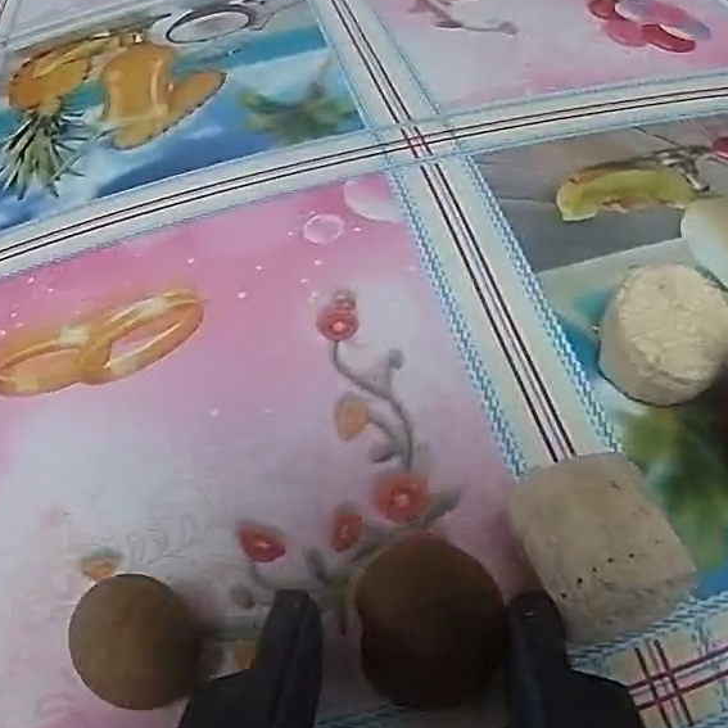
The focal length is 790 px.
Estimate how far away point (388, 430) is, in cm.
15.3
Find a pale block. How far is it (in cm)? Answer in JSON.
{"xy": [601, 548], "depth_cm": 11.3}
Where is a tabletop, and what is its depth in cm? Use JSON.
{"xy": [164, 438], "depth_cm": 15.5}
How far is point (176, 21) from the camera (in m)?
0.264
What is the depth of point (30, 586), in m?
0.137
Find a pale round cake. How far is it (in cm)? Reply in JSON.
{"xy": [672, 333], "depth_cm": 14.7}
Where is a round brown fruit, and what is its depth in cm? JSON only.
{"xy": [430, 625], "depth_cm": 11.1}
